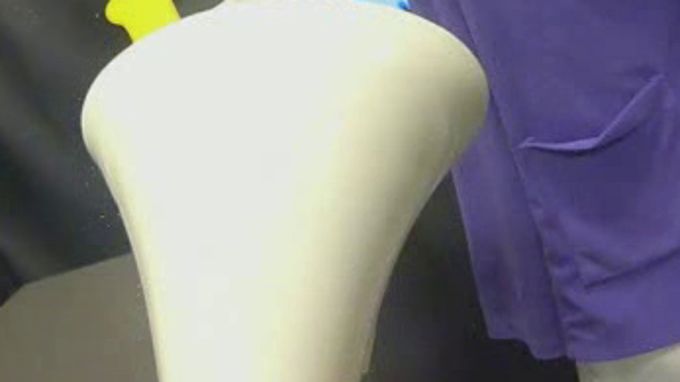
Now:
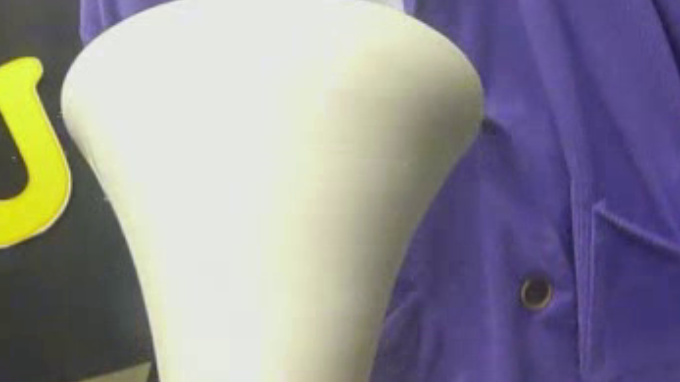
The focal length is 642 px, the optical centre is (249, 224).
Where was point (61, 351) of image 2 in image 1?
hidden
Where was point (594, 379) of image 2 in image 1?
out of view
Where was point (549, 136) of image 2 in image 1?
out of view
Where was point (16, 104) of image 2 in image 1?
out of view
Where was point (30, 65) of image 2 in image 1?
out of view
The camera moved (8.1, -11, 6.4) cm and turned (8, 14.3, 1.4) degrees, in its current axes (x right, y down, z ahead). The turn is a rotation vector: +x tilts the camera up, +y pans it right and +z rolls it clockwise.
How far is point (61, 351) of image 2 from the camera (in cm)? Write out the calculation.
Same point in image 1: hidden, so can't triangulate
Depth by eye ≈ 101.0 cm
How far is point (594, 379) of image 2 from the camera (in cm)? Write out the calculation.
Same point in image 1: out of view, so can't triangulate
Depth by eye ≈ 34.9 cm
